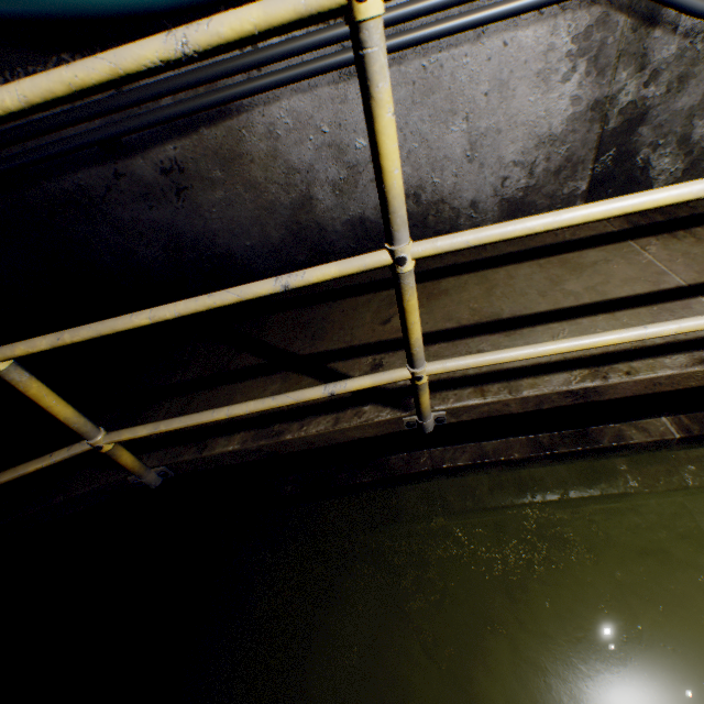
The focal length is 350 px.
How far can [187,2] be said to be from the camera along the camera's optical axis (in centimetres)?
144

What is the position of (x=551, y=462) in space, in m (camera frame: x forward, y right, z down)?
(1.95, 1.11, 0.61)

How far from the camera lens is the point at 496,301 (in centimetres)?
179

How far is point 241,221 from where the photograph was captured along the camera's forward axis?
7.30ft

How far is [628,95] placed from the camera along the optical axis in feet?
6.09

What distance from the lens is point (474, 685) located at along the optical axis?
1.54 m

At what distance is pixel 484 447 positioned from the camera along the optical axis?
6.53 feet

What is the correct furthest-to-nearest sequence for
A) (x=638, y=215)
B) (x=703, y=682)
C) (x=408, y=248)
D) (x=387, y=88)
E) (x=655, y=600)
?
(x=638, y=215) > (x=655, y=600) > (x=703, y=682) > (x=408, y=248) > (x=387, y=88)

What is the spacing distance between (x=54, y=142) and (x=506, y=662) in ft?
10.5

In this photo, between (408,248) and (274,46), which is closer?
(408,248)

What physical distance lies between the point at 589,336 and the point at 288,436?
3.83 feet

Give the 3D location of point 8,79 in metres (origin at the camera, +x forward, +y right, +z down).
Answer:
(1.62, -1.58, -1.25)

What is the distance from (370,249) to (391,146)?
1.72m

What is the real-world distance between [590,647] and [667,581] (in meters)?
0.49

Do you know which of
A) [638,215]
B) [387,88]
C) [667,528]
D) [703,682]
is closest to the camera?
[387,88]

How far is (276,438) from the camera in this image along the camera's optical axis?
4.89 ft

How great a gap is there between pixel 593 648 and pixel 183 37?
245cm

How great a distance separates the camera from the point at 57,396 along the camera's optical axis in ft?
3.92

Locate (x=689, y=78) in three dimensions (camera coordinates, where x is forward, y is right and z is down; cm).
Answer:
(181, 174, -141)

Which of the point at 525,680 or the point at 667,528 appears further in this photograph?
the point at 667,528

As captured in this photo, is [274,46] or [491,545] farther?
[491,545]

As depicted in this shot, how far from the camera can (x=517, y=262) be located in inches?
77.9

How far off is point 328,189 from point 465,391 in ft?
4.83
